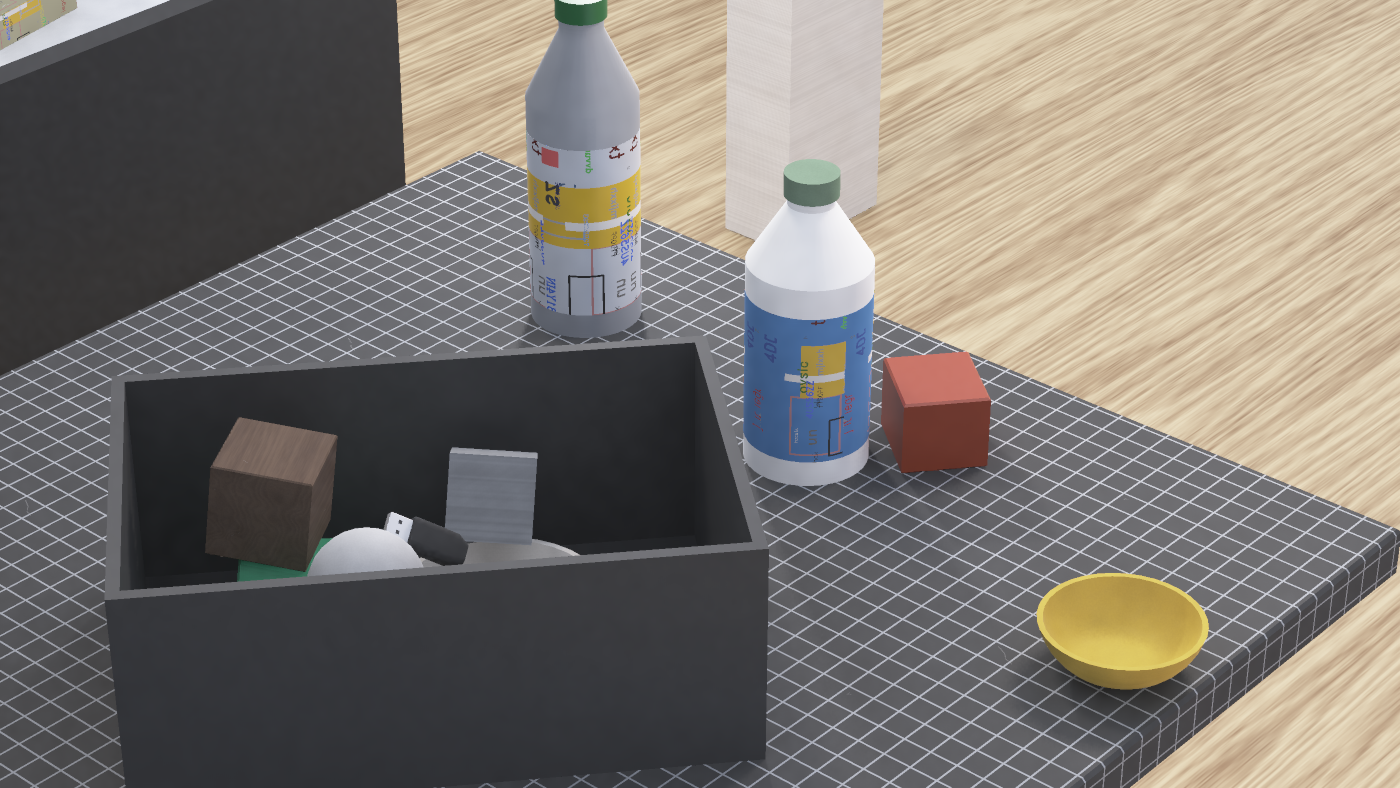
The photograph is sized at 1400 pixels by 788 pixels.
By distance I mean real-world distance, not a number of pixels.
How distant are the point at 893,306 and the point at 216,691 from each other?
1987mm

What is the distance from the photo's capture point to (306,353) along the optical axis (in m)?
1.842

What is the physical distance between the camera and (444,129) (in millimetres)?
3739

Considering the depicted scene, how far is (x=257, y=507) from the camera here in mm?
1523

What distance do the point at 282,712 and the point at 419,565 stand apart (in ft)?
0.310

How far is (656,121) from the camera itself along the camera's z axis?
3.759 metres

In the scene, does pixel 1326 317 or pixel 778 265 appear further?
pixel 1326 317

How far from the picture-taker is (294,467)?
152.5 cm

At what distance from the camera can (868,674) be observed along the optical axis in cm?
156.8

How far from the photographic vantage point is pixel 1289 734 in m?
2.719

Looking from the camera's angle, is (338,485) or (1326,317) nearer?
(338,485)

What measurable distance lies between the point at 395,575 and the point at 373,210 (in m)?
0.607

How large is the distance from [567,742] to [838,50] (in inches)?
78.95

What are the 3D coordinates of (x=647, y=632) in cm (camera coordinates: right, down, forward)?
(-2.4, 11.0, 146.1)

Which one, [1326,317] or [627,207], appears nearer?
[627,207]

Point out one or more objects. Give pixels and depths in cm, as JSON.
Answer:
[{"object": "bowl", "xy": [1122, 629], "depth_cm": 159.3}, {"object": "cube", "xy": [270, 494], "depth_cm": 151.9}]

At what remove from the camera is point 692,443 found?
1.642 metres

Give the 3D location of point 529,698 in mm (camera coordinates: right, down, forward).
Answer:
(-79, 141, 1471)
